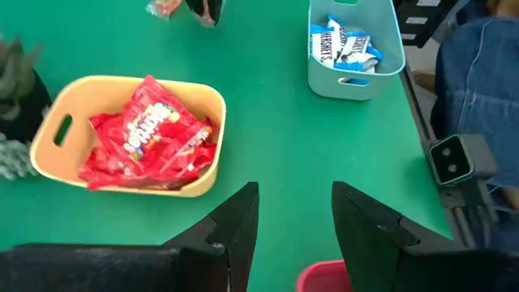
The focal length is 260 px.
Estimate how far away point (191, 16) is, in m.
0.386
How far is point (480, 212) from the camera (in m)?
0.239
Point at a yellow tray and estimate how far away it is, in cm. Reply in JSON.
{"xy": [96, 94], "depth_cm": 25.6}
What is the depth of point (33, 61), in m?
0.221
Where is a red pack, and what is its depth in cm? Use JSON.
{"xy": [156, 149], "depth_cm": 25.6}
